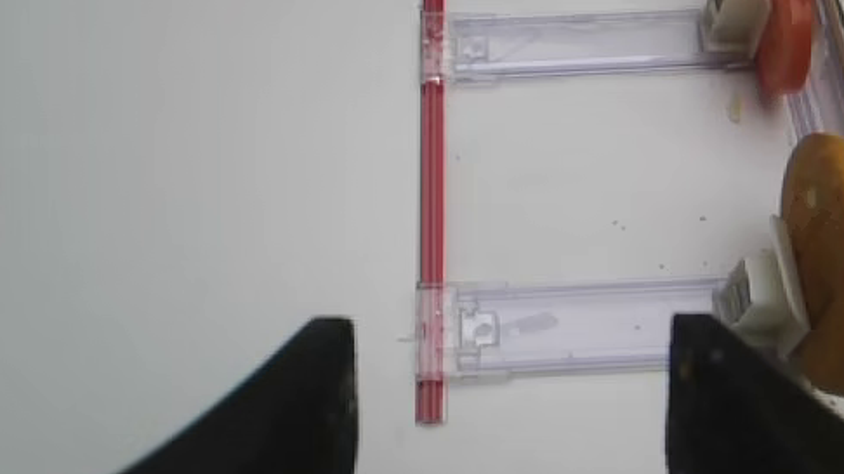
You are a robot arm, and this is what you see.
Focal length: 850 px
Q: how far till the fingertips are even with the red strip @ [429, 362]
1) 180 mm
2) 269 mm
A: 1
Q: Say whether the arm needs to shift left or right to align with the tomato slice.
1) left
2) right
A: 2
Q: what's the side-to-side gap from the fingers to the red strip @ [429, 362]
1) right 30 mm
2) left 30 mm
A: 2
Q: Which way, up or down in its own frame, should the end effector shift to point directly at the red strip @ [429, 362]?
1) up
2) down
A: 2
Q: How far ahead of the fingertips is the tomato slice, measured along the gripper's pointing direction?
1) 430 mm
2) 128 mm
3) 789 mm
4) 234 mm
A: 4
